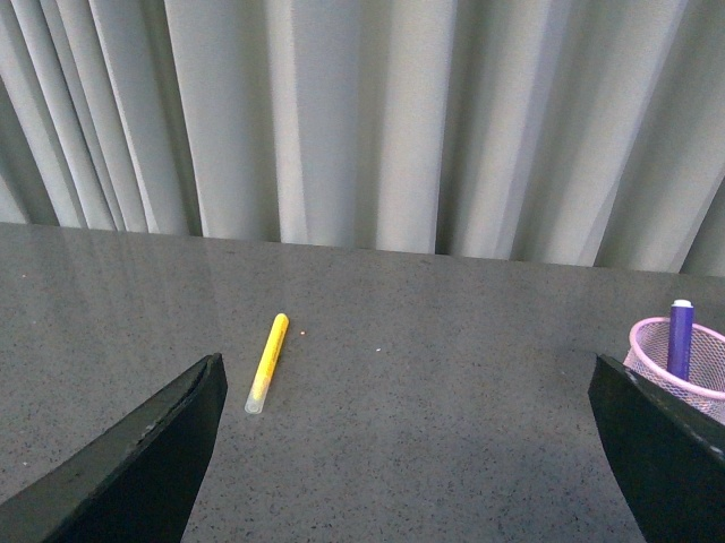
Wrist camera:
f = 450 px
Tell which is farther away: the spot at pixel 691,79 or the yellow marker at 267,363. the spot at pixel 691,79
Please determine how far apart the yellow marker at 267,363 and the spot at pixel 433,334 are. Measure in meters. about 0.188 meters
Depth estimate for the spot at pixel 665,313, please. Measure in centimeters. about 56.7 centimeters
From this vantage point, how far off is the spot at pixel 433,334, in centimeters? about 51.3 centimeters
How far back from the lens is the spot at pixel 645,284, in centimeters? about 62.9 centimeters
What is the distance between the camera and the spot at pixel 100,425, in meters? about 0.385 meters
